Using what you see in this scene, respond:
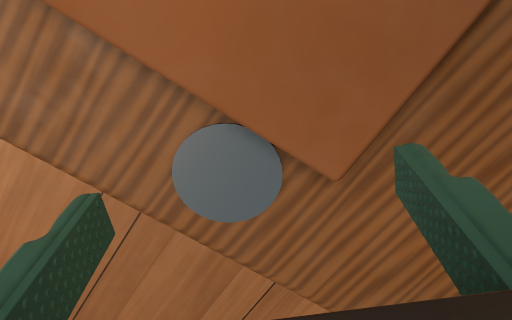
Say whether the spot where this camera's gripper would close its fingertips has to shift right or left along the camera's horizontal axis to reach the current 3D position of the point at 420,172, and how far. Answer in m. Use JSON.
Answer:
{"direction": "right", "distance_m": 0.054}

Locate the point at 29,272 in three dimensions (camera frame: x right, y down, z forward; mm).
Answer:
(-63, 31, 111)

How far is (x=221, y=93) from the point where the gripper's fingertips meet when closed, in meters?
0.11

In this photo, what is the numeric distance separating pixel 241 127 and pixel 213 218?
77mm

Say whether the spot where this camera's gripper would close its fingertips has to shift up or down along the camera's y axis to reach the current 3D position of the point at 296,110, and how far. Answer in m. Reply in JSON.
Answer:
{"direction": "up", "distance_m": 0.044}

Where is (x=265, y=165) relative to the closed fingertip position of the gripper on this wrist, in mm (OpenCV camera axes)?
(10, -8, 131)

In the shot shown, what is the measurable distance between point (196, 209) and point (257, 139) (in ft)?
0.24

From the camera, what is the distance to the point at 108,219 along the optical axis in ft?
0.51

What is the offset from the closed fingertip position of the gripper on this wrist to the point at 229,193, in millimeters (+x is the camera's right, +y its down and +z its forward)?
(-16, 12, 141)

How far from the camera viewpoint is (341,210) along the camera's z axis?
0.30 metres

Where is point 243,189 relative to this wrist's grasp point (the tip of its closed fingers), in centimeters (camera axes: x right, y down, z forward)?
(-0.6, 0.9, 13.9)

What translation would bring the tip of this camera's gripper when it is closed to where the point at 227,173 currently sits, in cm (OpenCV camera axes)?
(-1.7, -0.3, 13.4)

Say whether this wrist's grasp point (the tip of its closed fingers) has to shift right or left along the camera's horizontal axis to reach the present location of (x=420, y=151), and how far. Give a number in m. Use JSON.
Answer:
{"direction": "right", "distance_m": 0.059}

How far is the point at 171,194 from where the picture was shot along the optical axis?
11.64 inches

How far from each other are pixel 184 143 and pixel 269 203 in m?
0.08

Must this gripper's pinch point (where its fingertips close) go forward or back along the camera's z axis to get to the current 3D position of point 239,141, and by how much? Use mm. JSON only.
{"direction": "forward", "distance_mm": 123}

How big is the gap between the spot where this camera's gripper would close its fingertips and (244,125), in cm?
11.5

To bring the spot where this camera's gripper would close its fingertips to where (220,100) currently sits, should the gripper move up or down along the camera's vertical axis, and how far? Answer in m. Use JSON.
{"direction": "up", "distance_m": 0.050}

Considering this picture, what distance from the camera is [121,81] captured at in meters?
0.26

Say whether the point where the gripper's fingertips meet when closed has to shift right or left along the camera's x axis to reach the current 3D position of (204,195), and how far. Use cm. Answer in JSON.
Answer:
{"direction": "left", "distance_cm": 3.5}
